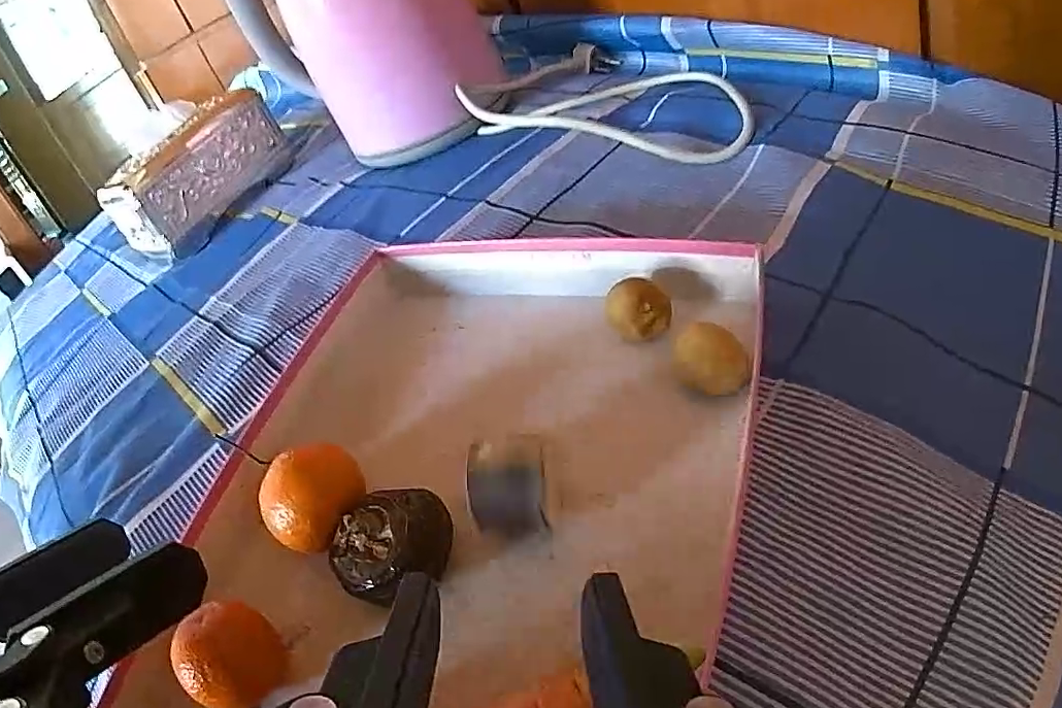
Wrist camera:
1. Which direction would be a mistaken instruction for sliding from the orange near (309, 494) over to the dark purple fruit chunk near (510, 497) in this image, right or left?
left
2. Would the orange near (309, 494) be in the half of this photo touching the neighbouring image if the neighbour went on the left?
yes
